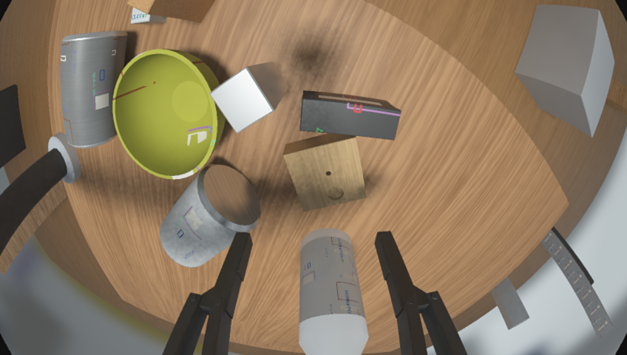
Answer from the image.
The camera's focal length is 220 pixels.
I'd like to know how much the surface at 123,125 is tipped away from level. 87 deg
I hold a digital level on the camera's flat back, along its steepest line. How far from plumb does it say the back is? 58 deg
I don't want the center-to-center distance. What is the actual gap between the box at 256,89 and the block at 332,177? 46 mm
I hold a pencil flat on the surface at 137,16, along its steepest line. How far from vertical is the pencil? 90 deg
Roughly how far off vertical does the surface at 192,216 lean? 59 deg
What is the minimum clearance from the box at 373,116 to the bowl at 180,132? 58 mm
